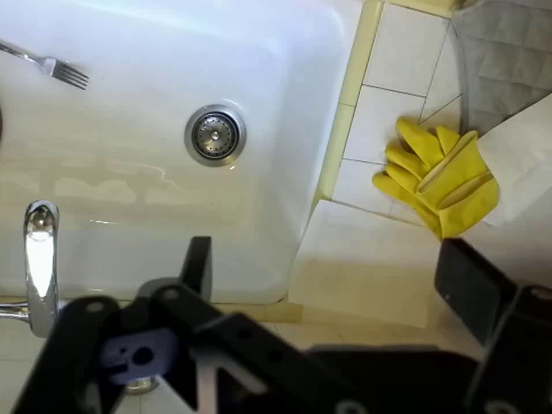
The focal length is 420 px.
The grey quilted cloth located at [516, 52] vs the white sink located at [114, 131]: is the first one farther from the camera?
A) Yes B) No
B
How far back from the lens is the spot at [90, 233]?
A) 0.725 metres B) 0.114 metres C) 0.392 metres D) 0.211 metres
A
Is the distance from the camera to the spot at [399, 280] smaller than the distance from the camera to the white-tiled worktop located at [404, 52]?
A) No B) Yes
A
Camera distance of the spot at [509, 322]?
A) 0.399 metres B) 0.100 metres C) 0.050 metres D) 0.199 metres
B
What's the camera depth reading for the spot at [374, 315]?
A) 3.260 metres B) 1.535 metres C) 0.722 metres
C
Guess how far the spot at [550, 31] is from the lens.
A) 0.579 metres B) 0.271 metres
A
